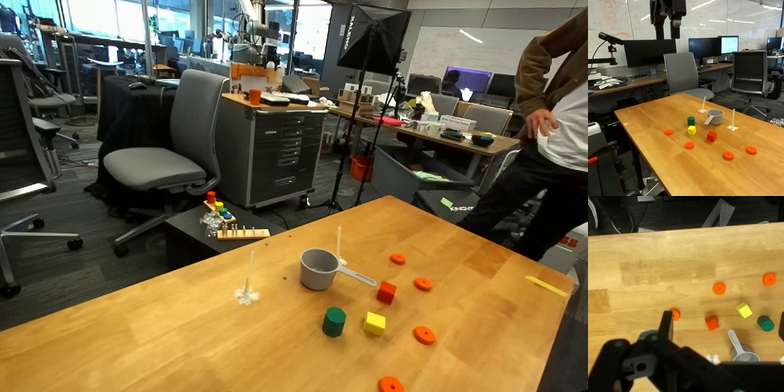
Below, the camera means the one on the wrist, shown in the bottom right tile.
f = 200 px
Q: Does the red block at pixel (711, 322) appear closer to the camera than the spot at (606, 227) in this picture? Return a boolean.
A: true
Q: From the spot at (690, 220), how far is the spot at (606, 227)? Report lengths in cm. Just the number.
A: 51.4
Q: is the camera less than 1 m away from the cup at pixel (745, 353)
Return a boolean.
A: true
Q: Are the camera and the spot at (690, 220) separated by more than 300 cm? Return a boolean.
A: false
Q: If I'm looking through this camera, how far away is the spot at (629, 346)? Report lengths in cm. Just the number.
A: 10.7
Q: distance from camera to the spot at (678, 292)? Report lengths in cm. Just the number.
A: 58.8
